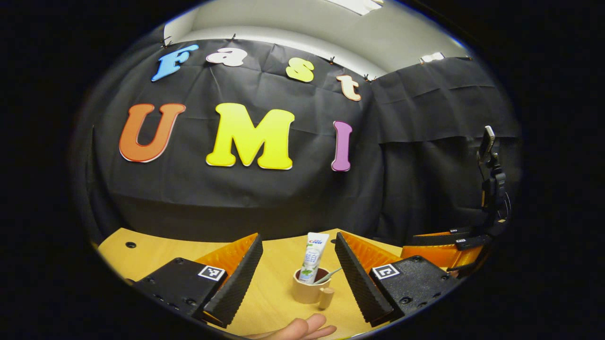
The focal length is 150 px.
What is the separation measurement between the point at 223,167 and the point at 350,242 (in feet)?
1.633

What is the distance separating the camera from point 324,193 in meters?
0.717

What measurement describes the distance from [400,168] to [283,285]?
1.022m

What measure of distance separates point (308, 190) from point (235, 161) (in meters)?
0.338

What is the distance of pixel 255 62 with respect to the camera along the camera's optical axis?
568 mm

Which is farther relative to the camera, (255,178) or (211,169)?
(255,178)

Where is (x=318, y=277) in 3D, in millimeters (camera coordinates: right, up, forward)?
(40, -268, 262)

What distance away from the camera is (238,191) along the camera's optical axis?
1.659 ft

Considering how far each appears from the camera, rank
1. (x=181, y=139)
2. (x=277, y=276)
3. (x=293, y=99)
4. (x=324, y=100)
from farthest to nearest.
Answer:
(x=324, y=100) > (x=293, y=99) > (x=181, y=139) > (x=277, y=276)

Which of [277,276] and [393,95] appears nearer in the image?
[277,276]

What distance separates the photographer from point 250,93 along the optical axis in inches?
21.77

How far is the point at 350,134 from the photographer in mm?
829

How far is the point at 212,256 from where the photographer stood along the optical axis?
0.082m

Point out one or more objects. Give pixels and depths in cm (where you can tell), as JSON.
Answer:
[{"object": "toothbrush", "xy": [328, 276]}, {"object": "toothpaste tube", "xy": [314, 257], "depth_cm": 26.1}]

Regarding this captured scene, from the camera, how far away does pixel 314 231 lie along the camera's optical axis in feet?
2.264

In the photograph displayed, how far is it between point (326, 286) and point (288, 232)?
41.3cm

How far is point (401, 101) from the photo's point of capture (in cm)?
84.0

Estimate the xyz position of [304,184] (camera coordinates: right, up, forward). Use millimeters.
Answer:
(16, -55, 651)
